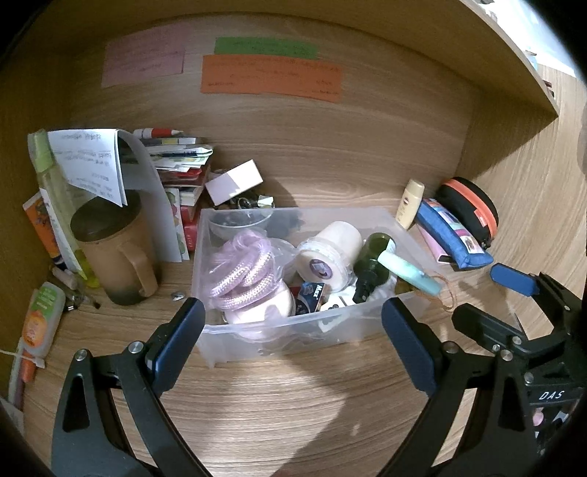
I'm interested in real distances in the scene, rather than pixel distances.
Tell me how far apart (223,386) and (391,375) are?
0.167 metres

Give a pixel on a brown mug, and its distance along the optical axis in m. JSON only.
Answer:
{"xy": [113, 252], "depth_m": 0.164}

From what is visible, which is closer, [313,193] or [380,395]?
[380,395]

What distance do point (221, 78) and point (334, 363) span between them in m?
0.385

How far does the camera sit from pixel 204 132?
294 millimetres

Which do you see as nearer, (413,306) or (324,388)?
(324,388)

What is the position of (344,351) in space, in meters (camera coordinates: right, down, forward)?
(0.054, 0.120, 0.211)

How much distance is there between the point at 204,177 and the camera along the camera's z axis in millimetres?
265

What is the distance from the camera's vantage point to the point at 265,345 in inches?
6.92

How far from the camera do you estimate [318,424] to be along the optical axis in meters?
0.145

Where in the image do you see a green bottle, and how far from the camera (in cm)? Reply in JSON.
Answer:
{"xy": [372, 260], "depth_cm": 22.7}

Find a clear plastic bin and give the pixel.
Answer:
(293, 332)

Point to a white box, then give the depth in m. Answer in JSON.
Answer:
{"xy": [234, 181], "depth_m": 0.279}

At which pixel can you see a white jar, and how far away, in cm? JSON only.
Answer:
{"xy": [326, 250], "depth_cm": 21.9}

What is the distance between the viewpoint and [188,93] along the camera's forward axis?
0.253 meters

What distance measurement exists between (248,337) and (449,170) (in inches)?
20.18

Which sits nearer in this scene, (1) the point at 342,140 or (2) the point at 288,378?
(2) the point at 288,378

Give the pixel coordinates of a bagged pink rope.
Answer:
[241, 271]

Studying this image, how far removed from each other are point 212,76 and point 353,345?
39.2 cm

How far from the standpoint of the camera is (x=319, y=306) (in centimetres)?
22.1

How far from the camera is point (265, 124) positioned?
12.09 inches

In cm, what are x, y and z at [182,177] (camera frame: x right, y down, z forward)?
(-12.6, -6.9, 22.8)

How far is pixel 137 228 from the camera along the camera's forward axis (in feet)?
0.602
